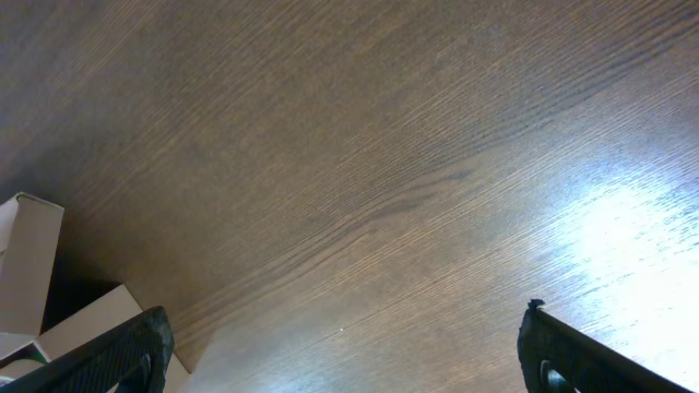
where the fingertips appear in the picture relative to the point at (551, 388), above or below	above
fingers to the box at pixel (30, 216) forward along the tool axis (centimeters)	23.0
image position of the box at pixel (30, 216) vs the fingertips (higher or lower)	higher
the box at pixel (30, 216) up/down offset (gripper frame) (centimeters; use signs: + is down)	9.1
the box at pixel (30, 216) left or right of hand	left
